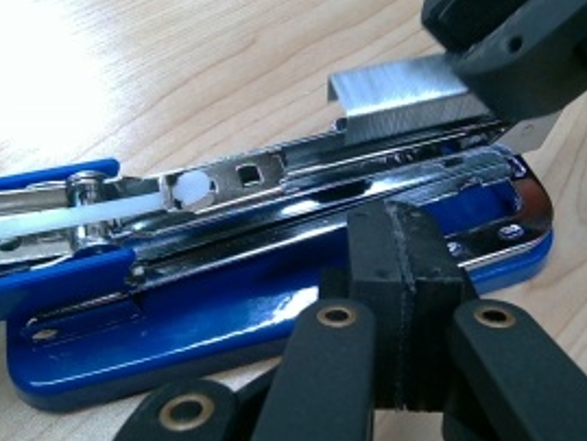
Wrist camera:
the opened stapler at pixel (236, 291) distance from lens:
4.3 inches.
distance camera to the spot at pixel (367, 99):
3.7 inches.
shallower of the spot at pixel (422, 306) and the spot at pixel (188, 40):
The spot at pixel (422, 306).
